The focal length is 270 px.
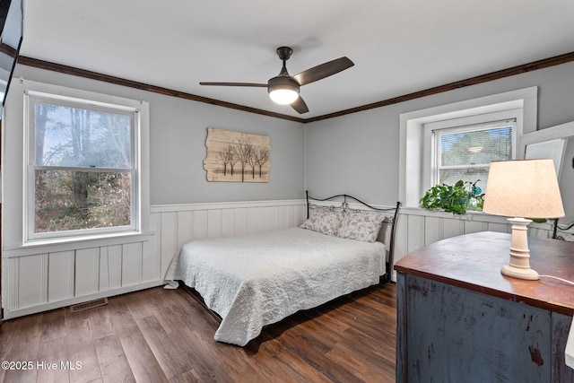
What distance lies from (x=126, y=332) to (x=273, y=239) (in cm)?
166

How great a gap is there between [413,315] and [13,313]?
3217 mm

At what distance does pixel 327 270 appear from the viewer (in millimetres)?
2543

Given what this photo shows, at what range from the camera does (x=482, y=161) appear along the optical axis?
2961 millimetres

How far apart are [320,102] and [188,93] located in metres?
1.68

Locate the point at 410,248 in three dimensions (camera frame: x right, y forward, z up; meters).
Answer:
(1.50, 3.25, -0.70)

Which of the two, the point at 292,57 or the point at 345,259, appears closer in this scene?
the point at 292,57

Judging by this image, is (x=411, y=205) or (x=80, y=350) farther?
(x=411, y=205)

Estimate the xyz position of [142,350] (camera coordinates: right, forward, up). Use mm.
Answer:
(-1062, 1956, -1164)

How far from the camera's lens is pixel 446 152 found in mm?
3254

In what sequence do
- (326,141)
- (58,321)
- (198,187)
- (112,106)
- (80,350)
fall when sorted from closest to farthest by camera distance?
1. (80,350)
2. (58,321)
3. (112,106)
4. (198,187)
5. (326,141)

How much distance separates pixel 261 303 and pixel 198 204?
5.82ft

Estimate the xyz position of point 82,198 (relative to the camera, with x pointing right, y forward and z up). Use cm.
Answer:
(-211, 276, -7)

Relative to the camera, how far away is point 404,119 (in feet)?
10.7

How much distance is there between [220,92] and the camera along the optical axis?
322cm

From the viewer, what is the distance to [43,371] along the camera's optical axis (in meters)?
1.73

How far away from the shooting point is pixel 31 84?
237 centimetres

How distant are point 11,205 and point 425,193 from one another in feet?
14.1

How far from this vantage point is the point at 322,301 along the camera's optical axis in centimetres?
248

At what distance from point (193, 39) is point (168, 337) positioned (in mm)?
2328

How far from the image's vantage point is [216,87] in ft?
10.0

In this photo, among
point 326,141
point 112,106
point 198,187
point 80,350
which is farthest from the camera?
point 326,141
